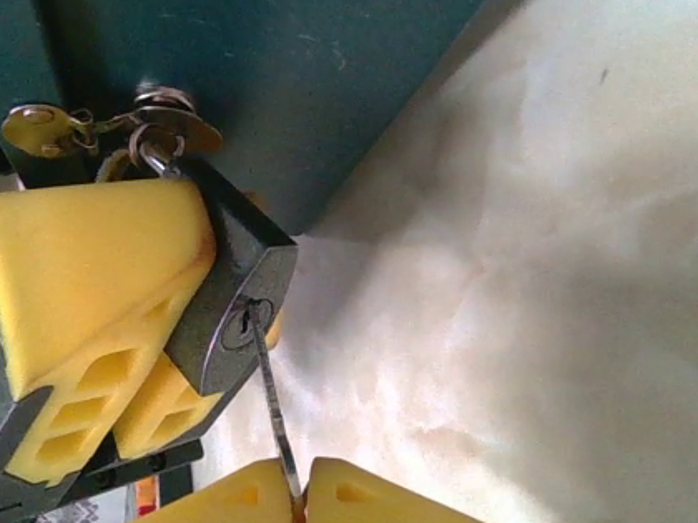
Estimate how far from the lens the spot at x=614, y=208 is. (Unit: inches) Somewhere near 3.5 inches.
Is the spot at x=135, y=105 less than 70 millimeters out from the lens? No
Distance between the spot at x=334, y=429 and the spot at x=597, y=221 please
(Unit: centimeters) I get 10.3 centimeters.
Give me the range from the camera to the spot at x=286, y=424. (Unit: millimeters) The camera is 212 millimeters from the spot at x=286, y=424.
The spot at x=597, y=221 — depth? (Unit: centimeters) 9.1 centimeters or so.
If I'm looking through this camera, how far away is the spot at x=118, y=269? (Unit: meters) Somewhere near 0.097 meters.
